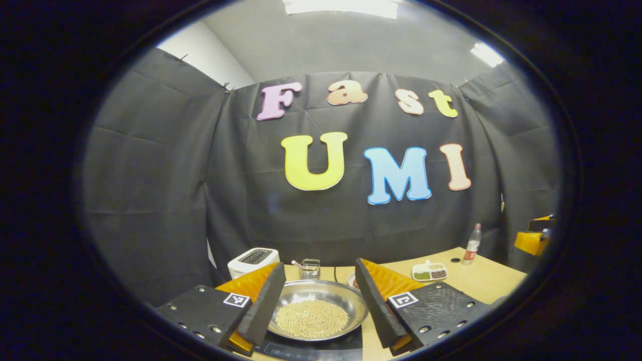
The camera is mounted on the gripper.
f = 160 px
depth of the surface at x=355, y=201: 78.7 cm
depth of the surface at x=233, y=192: 82.8 cm
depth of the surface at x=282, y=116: 89.2 cm
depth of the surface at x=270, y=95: 93.1 cm
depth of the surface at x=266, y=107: 91.9 cm
